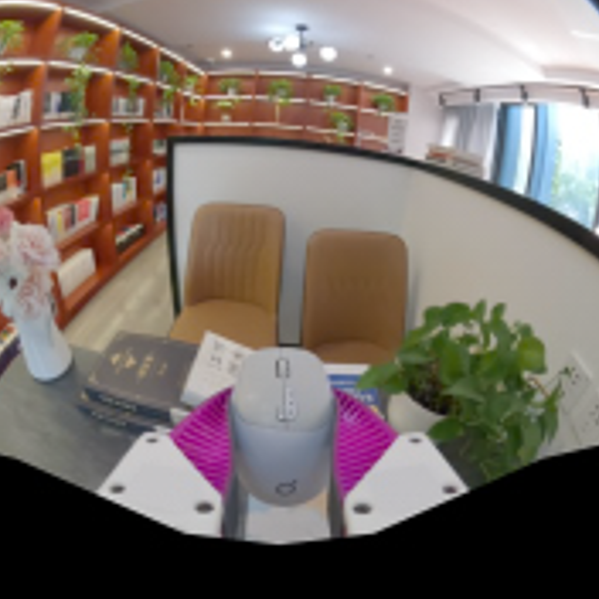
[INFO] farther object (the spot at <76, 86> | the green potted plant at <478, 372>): the spot at <76, 86>
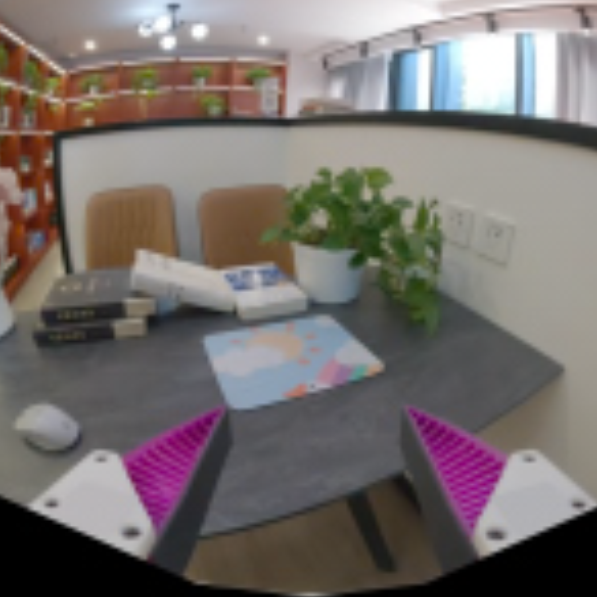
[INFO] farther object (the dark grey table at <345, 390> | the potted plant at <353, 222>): the potted plant
